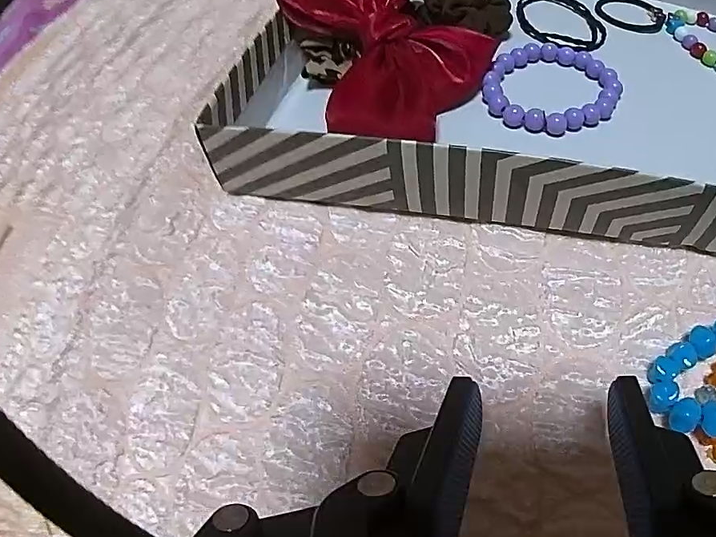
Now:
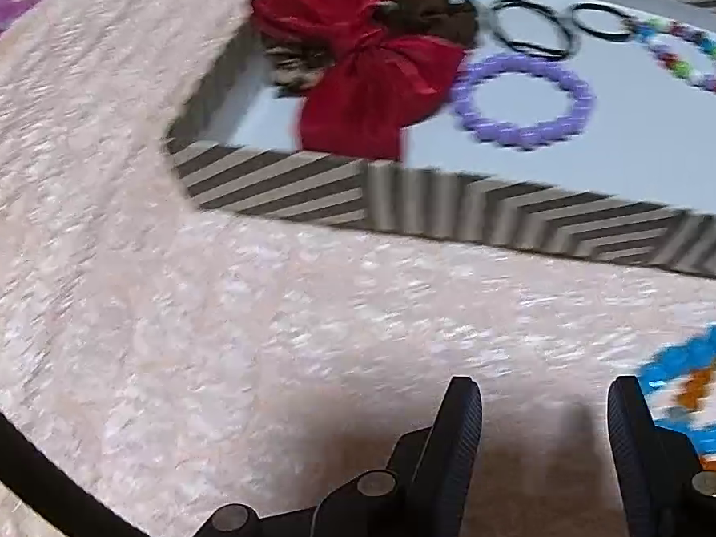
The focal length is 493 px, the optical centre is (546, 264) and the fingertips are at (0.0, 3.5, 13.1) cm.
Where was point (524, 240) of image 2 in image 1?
[554, 220]
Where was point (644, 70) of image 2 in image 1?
[672, 59]
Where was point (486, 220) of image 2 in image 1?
[515, 199]
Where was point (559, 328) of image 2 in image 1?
[588, 307]
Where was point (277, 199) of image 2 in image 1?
[308, 181]
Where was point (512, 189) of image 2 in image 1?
[540, 166]
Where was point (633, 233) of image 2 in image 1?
[661, 211]
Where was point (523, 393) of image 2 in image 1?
[549, 371]
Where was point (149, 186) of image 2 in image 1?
[182, 174]
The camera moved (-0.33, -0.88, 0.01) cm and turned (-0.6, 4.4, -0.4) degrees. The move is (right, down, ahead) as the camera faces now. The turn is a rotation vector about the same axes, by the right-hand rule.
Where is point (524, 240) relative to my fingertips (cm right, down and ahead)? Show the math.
Match in image 1: (554, 220)
Lens distortion: small
Corrected for the turn = (554, 220) rotated by (0.6, -4.4, 0.4) degrees = (516, 215)
Shift in y = 215 - 240 = -25 px
Pixels from centre = 215 - 264 = -49 px
Depth = (focal length · move down - pixels from centre · move ahead) / shift = (493 · (-0.88) - (-49) · 0.01) / (-25) = (-433.84 - (-0.49)) / (-25) = -433.35 / (-25) = 17.3 cm
Right of the camera = (x - centre x) · depth / focal length = (524 - 546) · 17.3 / 493 = -0.8 cm
Down from the camera = (y - centre y) · depth / focal length = (240 - 264) · 17.3 / 493 = -0.8 cm
From the fingertips = (right, down, depth) - fingertips = (-0.8, -0.8, 17.3) - (0.0, 3.5, 13.1) = (-0.8, -4.3, 4.2) cm
Between the fingers? no
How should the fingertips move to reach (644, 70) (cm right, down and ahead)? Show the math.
Match in image 1: (672, 59)
Lens distortion: too large to triangulate
Depth ≈ 26.7 cm
Right of the camera ≈ 5.7 cm
Down from the camera ≈ -11.3 cm
From the fingertips = (right, down, depth) - fingertips = (5.7, -11.3, 26.7) - (0.0, 3.5, 13.1) = (5.7, -14.8, 13.6) cm
Between the fingers? no
